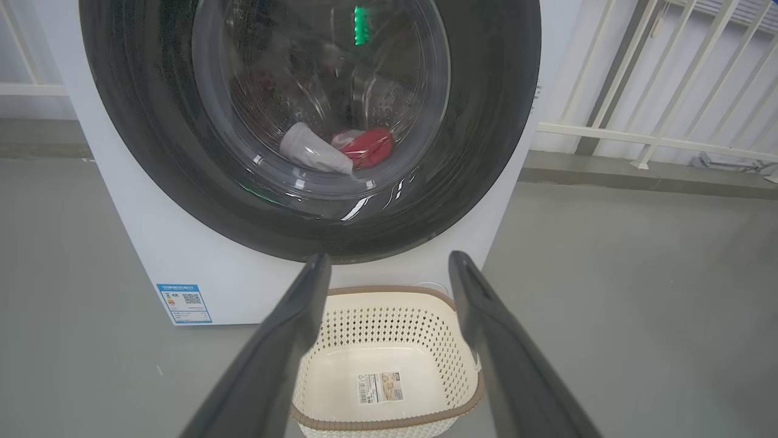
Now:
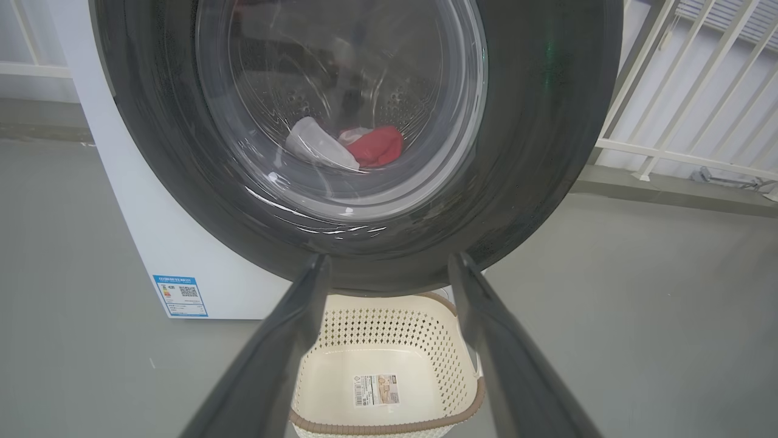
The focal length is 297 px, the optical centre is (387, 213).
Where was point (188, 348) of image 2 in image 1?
[194, 354]
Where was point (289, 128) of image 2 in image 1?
[283, 134]
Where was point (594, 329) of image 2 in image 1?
[596, 319]
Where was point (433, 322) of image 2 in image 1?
[433, 318]
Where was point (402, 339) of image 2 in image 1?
[404, 337]
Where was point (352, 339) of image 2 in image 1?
[355, 339]
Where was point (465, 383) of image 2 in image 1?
[467, 377]
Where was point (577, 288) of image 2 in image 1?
[578, 278]
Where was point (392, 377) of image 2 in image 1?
[396, 374]
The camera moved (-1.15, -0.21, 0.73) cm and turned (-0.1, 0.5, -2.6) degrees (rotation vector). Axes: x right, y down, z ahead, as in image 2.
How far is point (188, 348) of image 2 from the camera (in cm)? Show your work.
Same point in image 1: (194, 354)
Lens distortion: small
Without the rotation = (194, 354) rotated by (0.1, -0.5, 2.6) degrees = (184, 345)
Shift in x = 184 − 188 = -4 px, too small to triangulate
Estimated depth ≈ 52.1 cm
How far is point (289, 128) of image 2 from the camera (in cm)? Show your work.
Same point in image 1: (283, 134)
Lens distortion: small
Without the rotation = (283, 134) rotated by (0.1, -0.5, 2.6) degrees = (284, 128)
Shift in x = 284 − 289 = -5 px, too small to triangulate
Estimated depth ≈ 46.0 cm
